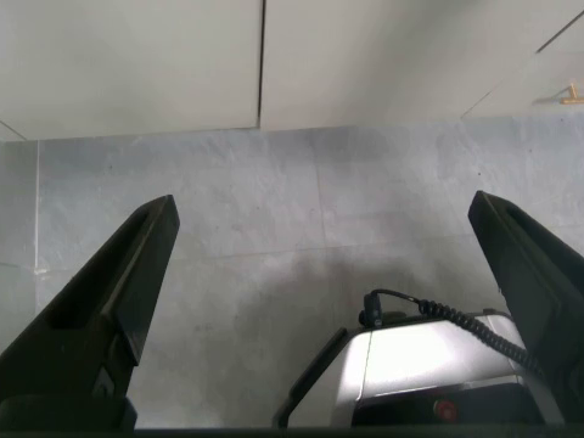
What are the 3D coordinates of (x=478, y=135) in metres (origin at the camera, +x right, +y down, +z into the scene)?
(0.417, -0.186, 0.880)

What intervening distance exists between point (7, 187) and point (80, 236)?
140 millimetres

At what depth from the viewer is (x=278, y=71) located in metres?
0.541

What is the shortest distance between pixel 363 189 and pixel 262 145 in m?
0.226

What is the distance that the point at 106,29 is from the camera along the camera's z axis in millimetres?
423

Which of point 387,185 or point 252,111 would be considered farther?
point 387,185

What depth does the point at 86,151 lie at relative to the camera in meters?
0.765

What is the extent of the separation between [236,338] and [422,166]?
0.522 meters

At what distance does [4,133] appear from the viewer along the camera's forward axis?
2.014 ft

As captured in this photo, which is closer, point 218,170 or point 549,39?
point 549,39

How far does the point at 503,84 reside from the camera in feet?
2.140

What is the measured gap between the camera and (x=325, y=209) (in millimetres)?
808

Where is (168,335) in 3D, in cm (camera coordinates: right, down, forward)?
(-22.6, 21.3, 73.1)

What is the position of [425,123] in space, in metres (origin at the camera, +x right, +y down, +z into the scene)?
(0.293, -0.210, 0.868)

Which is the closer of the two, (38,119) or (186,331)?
(38,119)

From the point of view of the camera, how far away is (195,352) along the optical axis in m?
0.730

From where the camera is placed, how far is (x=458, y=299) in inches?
31.60

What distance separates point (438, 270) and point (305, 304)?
28.3cm

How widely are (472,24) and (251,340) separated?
61.1cm

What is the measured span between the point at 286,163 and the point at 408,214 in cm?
27.4

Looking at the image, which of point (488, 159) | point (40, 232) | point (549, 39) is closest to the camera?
point (549, 39)

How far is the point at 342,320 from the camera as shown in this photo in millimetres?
770

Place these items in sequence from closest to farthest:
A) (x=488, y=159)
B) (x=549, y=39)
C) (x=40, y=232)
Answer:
(x=549, y=39) → (x=40, y=232) → (x=488, y=159)
